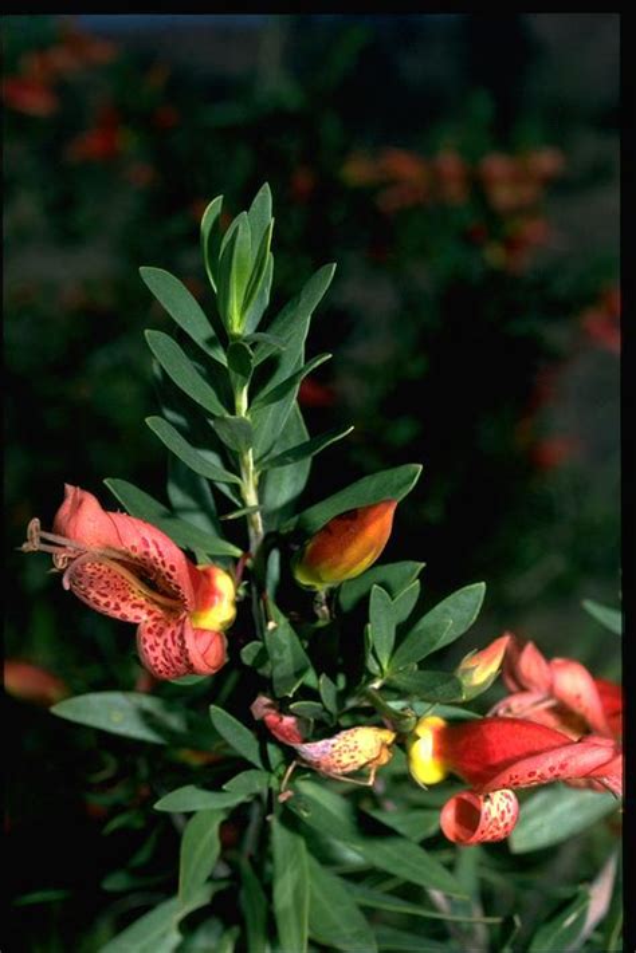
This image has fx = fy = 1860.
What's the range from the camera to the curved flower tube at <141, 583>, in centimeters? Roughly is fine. 25 cm
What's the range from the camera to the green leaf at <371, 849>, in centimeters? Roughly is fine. 28 cm
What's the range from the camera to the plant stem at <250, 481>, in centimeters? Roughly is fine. 25 cm
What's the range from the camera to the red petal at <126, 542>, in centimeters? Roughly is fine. 25 cm
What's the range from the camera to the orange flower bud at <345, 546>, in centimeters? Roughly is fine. 24 cm
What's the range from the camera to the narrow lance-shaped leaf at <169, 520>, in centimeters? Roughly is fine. 26 cm
